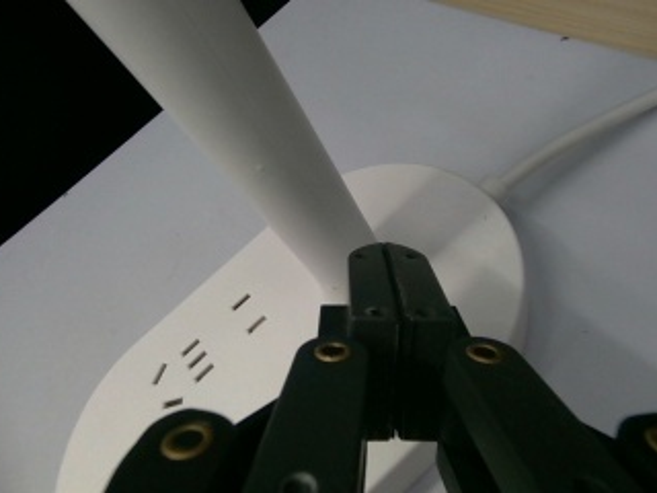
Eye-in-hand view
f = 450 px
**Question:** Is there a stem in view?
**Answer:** Yes.

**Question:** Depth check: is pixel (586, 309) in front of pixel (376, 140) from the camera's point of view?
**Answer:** Yes.

